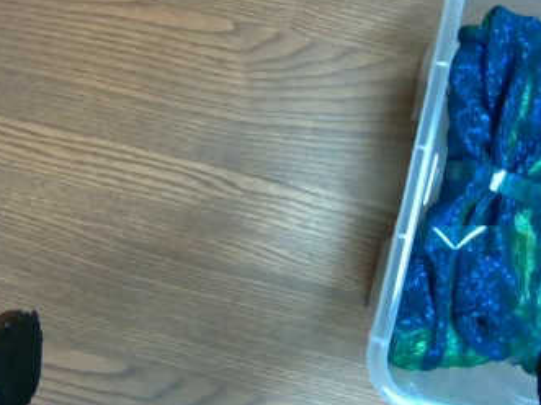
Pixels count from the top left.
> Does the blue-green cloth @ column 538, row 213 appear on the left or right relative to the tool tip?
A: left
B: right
B
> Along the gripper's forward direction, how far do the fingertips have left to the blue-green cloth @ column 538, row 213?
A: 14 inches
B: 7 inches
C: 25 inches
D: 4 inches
B
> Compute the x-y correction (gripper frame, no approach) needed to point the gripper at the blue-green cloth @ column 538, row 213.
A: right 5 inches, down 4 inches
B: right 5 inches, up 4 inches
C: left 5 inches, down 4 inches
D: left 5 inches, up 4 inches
A
